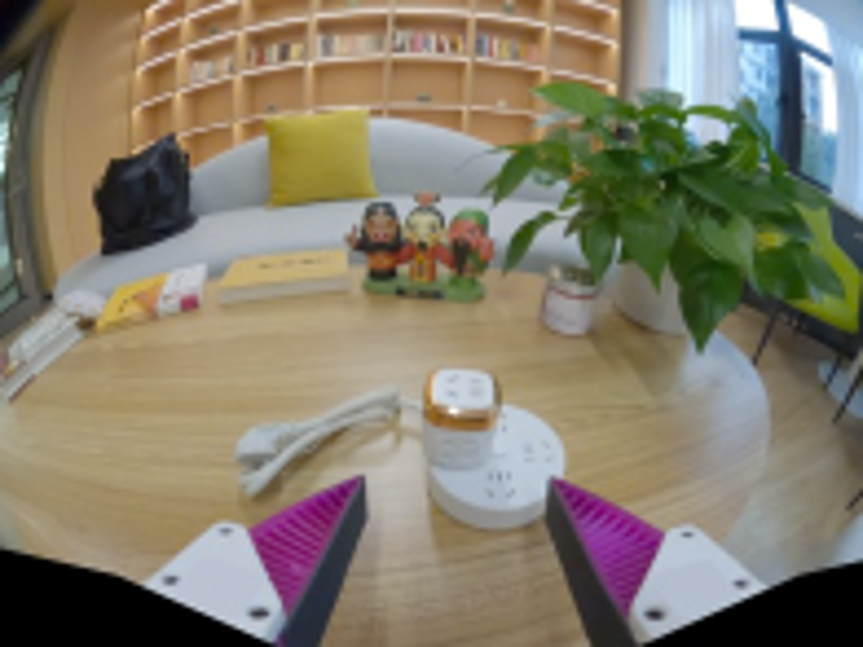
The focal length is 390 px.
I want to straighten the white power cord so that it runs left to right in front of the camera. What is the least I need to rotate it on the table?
44°
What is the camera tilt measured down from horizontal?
30°
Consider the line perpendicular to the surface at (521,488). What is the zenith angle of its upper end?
3°
